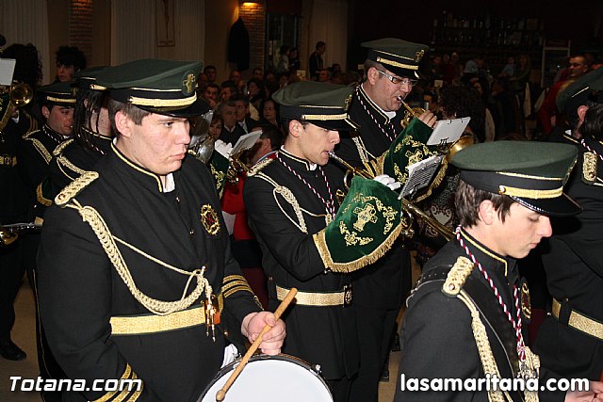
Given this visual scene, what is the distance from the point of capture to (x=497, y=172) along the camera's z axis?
87.3 inches

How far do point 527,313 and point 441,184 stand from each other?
7.38ft

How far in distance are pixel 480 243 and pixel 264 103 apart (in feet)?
23.8

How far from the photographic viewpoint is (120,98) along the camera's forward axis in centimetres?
250

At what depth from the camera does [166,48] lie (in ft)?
48.6

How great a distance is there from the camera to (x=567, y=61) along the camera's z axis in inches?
389

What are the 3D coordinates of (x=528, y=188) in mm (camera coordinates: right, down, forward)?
(612, -33, 2203)

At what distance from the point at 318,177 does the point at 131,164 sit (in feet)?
4.40

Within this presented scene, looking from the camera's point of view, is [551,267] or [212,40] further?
[212,40]

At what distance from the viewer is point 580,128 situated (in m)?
3.58

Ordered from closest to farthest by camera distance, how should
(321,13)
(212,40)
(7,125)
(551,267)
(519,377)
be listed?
(519,377)
(551,267)
(7,125)
(212,40)
(321,13)

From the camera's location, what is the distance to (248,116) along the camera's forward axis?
852cm

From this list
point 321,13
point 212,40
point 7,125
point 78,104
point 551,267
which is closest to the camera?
point 78,104

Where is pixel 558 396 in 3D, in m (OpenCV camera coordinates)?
(0.77, 0.59, 2.44)

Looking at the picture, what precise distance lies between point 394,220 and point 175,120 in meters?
1.13

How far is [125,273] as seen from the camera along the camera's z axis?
2.46 m

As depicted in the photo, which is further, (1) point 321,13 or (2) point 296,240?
(1) point 321,13

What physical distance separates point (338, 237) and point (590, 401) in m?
1.20

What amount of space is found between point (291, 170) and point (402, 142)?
0.83 metres

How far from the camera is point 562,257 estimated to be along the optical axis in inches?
142

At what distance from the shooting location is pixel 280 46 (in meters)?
18.7

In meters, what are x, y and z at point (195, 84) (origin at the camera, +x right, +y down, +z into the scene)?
(-0.34, -0.38, 2.65)
